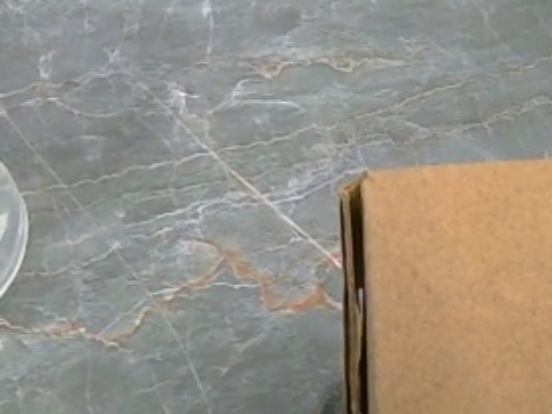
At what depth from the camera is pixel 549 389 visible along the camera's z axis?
7.9 cm

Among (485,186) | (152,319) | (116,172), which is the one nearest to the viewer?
(485,186)

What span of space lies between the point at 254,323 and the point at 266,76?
0.282 ft

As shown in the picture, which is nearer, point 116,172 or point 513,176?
point 513,176

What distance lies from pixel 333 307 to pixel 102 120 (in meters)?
0.096

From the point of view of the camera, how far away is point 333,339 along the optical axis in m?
0.195

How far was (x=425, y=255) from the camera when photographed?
91mm

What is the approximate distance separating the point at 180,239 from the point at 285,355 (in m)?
0.046

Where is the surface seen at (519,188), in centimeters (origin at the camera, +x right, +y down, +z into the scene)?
(3.0, -0.2, 9.5)

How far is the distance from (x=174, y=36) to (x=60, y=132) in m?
0.049

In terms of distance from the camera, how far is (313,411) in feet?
0.604

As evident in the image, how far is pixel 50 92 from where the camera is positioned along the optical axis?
257 millimetres

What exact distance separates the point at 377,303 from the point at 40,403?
132 mm

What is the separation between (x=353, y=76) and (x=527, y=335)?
0.564 feet

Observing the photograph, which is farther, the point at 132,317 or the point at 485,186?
the point at 132,317

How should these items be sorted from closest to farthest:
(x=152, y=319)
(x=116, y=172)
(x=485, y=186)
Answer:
(x=485, y=186)
(x=152, y=319)
(x=116, y=172)

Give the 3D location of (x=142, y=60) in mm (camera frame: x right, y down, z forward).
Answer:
(-41, -45, 261)

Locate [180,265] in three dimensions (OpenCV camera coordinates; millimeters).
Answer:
(-25, 16, 213)

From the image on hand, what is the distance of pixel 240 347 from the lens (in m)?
0.197

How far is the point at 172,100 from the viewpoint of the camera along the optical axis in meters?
0.249

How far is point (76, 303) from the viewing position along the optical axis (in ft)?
0.691

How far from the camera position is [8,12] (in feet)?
0.922
